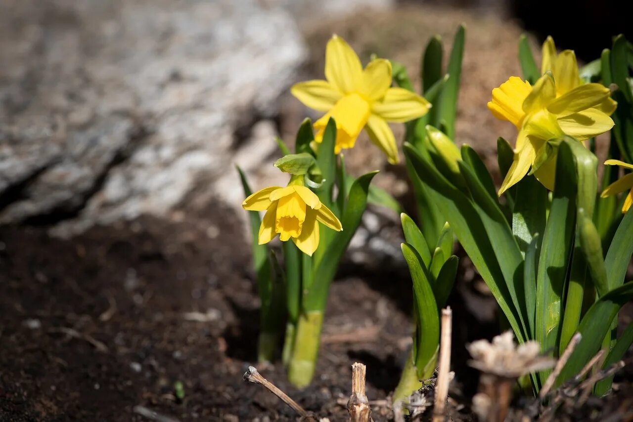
the pale green stem base seen at x=305, y=349 range from camera ... 0.45 metres
the yellow daffodil flower seen at x=358, y=99-the broken dry stem seen at x=560, y=365 closer to camera ... the broken dry stem
depth at the strap-shaped green leaf seen at x=556, y=250 ... 0.36 metres
estimated 3D distance, the yellow daffodil flower seen at x=358, y=99 to the strap-shaped green leaf seen at x=556, y=250 ... 0.13 metres
estimated depth of the surface at x=348, y=310 ... 0.55 metres
estimated depth of the surface at x=27, y=271 ... 0.52 metres
the pale green stem base seen at x=305, y=349 to the broken dry stem seen at x=560, y=365 dist ... 0.16 metres
